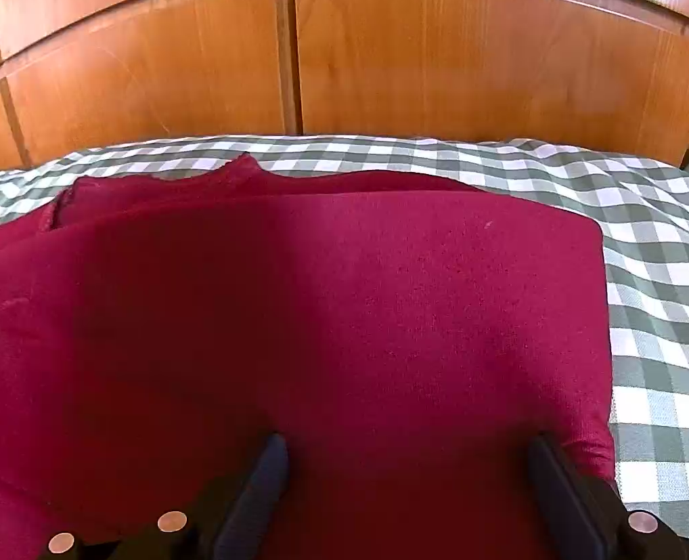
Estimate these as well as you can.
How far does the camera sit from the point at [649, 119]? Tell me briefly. Estimated at 28.6 cm.
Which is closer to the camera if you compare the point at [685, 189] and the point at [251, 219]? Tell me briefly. The point at [251, 219], I think.
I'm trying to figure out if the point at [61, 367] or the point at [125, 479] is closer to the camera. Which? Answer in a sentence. The nearer one is the point at [125, 479].
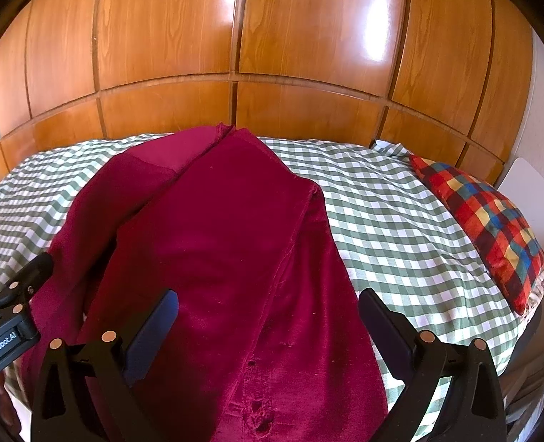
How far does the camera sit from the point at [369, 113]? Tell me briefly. Estimated at 48.9 cm.
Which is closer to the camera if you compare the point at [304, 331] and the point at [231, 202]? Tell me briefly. The point at [304, 331], I think.
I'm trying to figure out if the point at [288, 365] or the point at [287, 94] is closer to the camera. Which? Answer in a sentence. The nearer one is the point at [288, 365].
